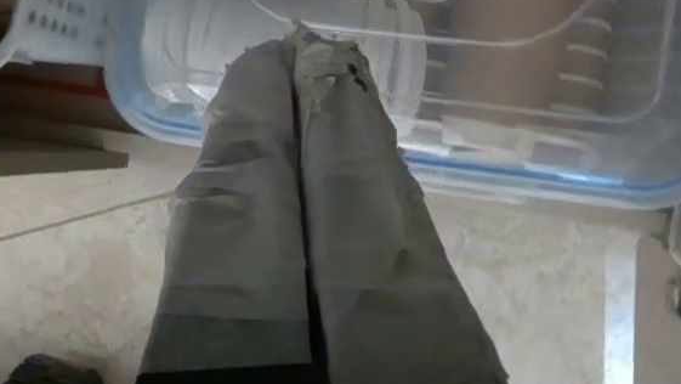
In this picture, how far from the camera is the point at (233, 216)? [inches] 3.6 inches, roughly.
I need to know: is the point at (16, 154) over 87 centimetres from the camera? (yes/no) No
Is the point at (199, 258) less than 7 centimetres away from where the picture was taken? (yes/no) No
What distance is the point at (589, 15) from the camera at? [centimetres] The camera is 40.9 centimetres from the point at (589, 15).
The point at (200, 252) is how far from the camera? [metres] Its depth is about 0.089 metres.
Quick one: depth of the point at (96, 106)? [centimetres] It's about 61.9 centimetres away.
